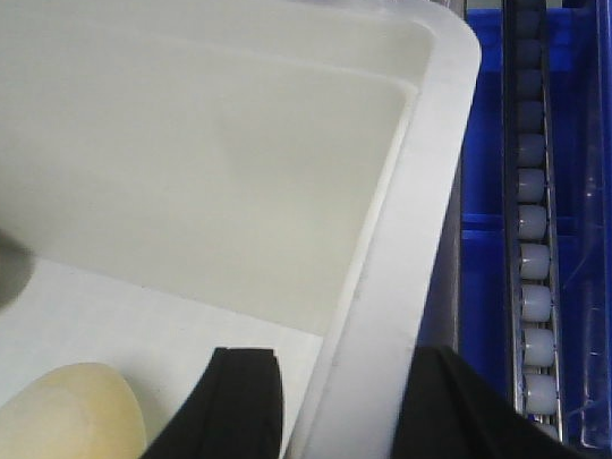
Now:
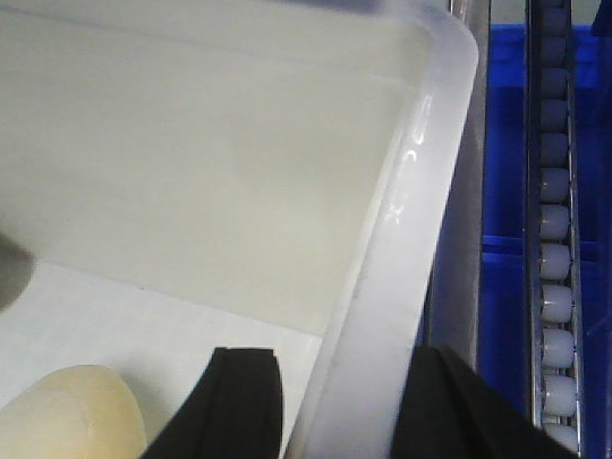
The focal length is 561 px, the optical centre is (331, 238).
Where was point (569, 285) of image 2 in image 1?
[548, 284]
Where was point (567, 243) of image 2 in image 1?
[545, 242]
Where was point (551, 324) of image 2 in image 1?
[531, 324]
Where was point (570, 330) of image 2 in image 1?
[550, 329]
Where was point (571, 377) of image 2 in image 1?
[552, 376]
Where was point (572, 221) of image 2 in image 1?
[550, 219]
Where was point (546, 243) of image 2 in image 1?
[525, 242]
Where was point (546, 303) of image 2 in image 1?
[526, 303]
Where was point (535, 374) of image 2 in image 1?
[517, 373]
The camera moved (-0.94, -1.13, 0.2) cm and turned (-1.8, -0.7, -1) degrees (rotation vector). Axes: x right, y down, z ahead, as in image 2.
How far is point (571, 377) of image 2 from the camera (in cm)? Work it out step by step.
Same point in image 1: (552, 376)
Lens distortion: small
Corrected for the turn = (552, 376) rotated by (1.8, 0.7, 1) degrees = (556, 362)
Shift in x = 556 - 571 = -15 px
Pixels from centre = 556 - 331 = 225 px
Depth = (focal length × move right - pixels from centre × move ahead) / shift = (561 × (-0.94) - 225 × 0.2) / (-15) = (-527.34 - 45) / (-15) = -572.34 / (-15) = 38.2 cm
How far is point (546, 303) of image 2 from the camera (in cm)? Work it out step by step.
Same point in image 1: (526, 303)
Lens distortion: small
Corrected for the turn = (526, 303) rotated by (1.8, 0.7, 1) degrees = (532, 289)
Shift in x = 532 - 546 = -14 px
Pixels from centre = 532 - 331 = 201 px
Depth = (focal length × move right - pixels from centre × move ahead) / shift = (561 × (-0.94) - 201 × 0.2) / (-14) = (-527.34 - 40.2) / (-14) = -567.54 / (-14) = 40.5 cm
